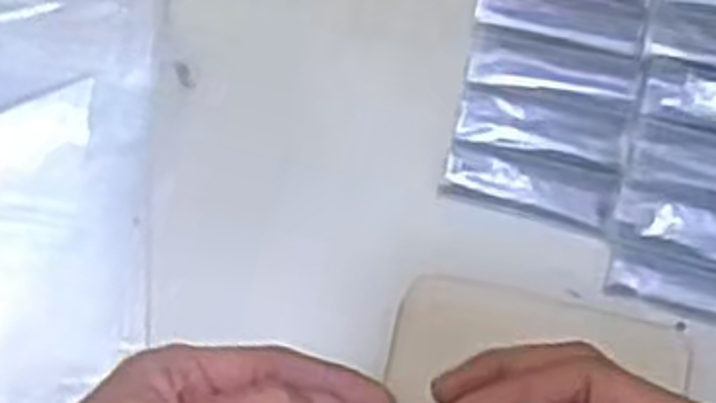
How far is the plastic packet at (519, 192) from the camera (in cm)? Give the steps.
Edges: (445, 163), (614, 206)
Physical span ≈ 9.9 cm
Span in pixels = √((614 - 445)² + (206 - 163)²) = 174 px
Focal length ≈ 1290 px
Depth = focal length · physical span / span in pixels = 1290 · 9.9 / 174 = 73.4 cm
